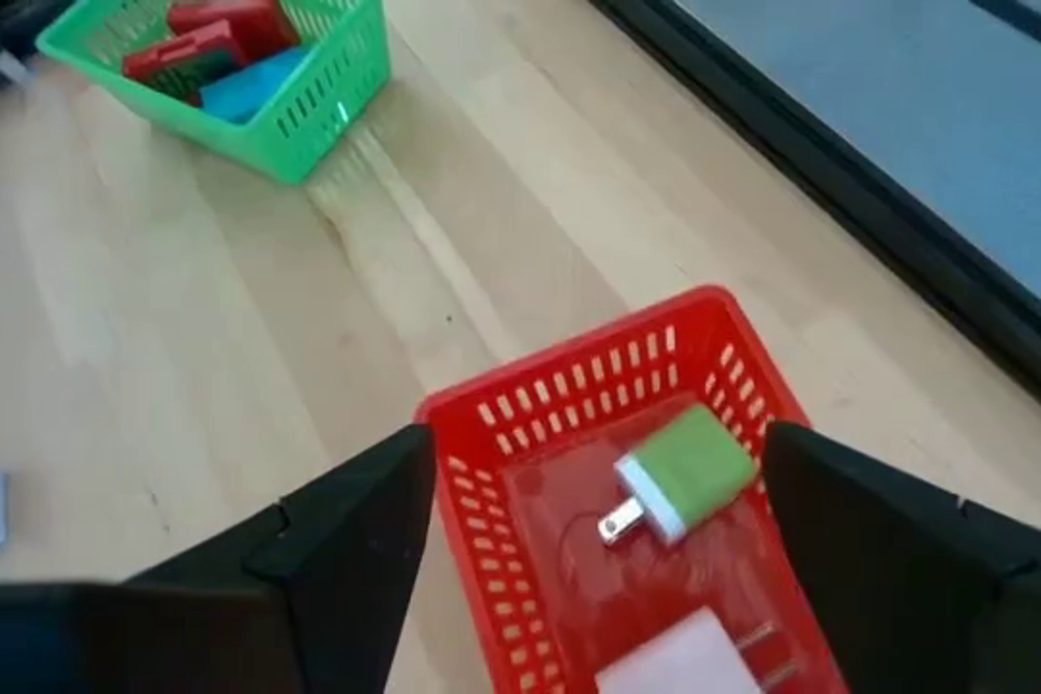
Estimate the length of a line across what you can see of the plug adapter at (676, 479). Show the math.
Physical size ≈ 6.0 cm
Edge pixels: (602, 535), (733, 437)
Size in the image = √((733 − 602)² + (535 − 437)²) = 164 px
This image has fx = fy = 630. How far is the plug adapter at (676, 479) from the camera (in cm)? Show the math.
Distance from the camera = focal length × physical size / size in the image = 630 × 6.0 / 164 = 23.0 cm
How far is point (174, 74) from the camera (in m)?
0.337
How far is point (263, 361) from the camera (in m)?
0.289
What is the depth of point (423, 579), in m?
0.240
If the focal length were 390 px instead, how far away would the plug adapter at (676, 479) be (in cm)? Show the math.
Distance from the camera = focal length × physical size / size in the image = 390 × 6.0 / 164 = 14.3 cm
